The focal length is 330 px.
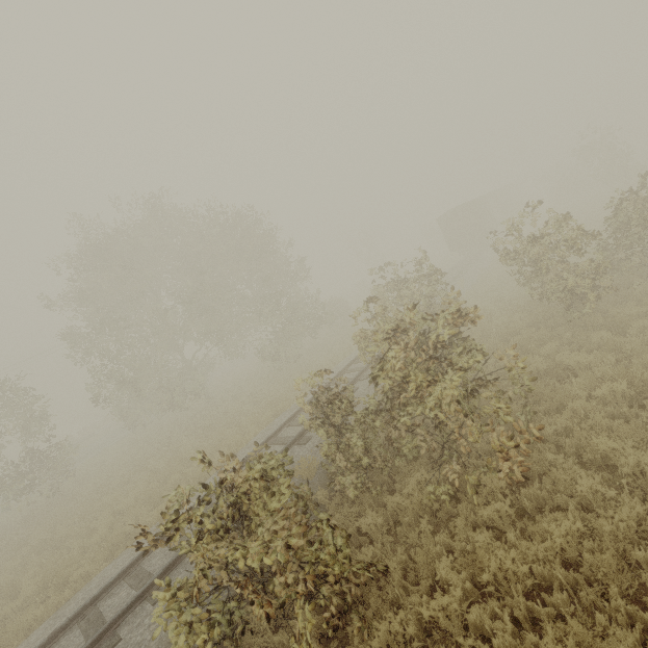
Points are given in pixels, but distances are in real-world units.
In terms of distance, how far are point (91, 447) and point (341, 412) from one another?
3146cm

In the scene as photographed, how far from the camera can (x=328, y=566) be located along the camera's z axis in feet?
15.6

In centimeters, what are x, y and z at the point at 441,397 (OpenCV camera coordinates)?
(218, 138, 622)

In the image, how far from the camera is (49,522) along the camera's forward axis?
14.8 metres

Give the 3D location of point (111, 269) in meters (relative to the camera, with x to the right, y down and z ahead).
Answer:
(-12.25, -3.11, 19.09)

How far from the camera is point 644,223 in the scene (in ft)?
34.2

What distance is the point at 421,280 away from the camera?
43.6 feet

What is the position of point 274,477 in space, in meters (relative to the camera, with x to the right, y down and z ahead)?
(-0.87, 2.67, 5.75)

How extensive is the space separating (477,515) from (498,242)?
9.72 metres

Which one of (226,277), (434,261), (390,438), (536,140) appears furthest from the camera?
(536,140)

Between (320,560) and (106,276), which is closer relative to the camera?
(320,560)

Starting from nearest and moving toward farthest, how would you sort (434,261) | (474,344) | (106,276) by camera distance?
(474,344) → (106,276) → (434,261)

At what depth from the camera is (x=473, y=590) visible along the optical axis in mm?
4917

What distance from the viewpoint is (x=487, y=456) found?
25.0 ft

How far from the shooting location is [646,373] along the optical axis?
707 centimetres

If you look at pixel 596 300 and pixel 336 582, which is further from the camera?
pixel 596 300

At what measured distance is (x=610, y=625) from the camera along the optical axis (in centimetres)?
408

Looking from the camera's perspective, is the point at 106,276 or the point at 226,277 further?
the point at 226,277

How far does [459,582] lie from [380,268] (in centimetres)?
1251

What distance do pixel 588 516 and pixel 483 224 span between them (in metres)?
32.0

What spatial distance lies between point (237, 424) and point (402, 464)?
481 inches
